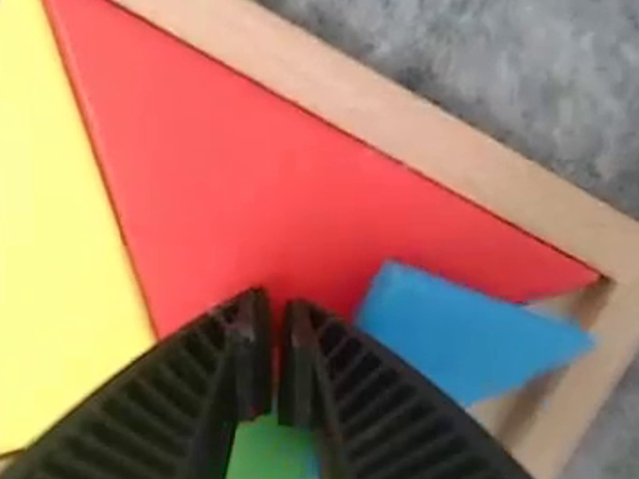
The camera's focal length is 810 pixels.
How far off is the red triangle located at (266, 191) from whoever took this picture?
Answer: 128mm
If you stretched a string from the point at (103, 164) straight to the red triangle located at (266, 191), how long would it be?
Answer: 25mm
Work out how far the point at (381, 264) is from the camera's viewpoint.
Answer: 132mm
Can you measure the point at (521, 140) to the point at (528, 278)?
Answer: 23mm
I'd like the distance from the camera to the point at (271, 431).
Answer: 132mm
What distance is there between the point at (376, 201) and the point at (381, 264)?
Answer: 11mm
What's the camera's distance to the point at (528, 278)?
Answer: 135mm
